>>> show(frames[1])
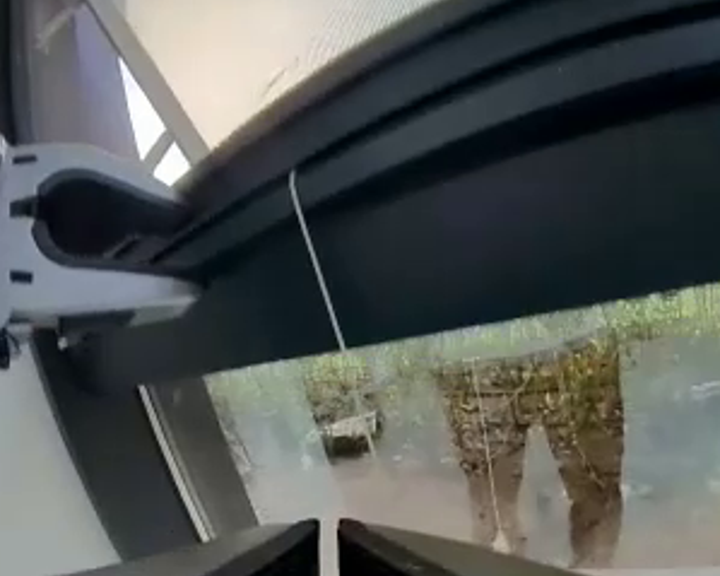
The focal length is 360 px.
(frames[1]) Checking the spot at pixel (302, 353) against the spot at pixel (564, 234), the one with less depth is the spot at pixel (564, 234).
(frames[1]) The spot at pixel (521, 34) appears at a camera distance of 11.5 cm.
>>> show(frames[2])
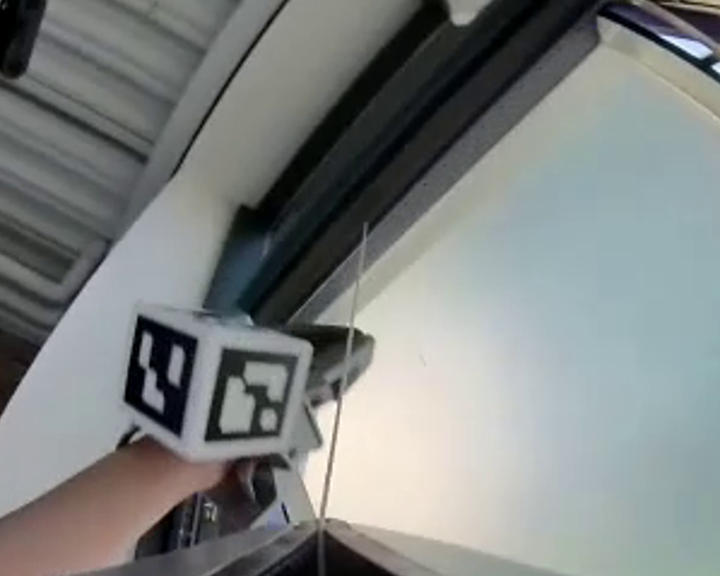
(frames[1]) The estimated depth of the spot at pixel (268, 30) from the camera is 47.8 cm.
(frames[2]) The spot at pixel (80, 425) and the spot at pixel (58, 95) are 140.4 cm apart.
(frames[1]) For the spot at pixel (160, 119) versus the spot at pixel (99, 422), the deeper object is the spot at pixel (160, 119).
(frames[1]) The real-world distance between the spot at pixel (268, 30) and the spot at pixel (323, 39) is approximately 8.8 cm.
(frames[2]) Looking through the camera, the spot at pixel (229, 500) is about 23.2 cm away.
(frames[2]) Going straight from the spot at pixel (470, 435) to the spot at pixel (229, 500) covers 29.0 cm.
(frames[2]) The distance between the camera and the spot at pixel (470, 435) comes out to 40.6 cm.
